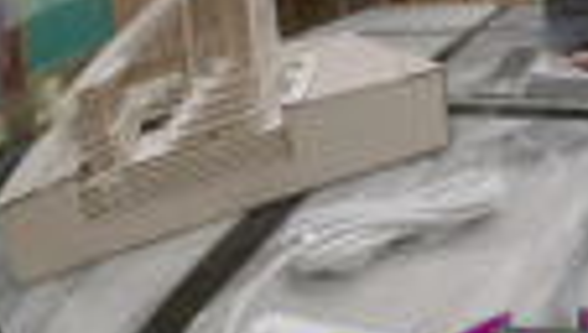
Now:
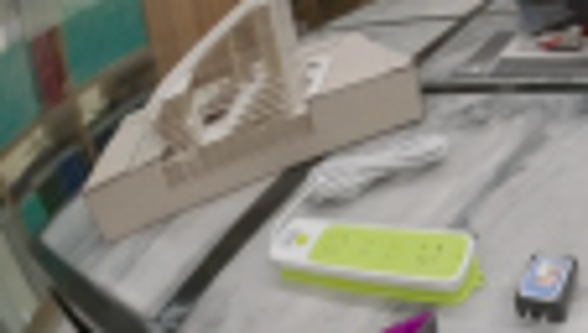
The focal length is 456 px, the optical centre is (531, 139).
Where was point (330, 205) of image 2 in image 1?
[323, 280]
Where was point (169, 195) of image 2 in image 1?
[87, 232]
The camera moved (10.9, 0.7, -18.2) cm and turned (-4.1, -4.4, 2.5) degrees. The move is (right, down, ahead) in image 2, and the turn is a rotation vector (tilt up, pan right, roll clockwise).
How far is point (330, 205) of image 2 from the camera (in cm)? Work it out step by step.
In image 1: (323, 280)
Lens distortion: too large to triangulate
Depth ≈ 48.3 cm
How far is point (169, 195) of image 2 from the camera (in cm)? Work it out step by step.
In image 1: (87, 232)
Lens distortion: too large to triangulate
Depth ≈ 45.6 cm
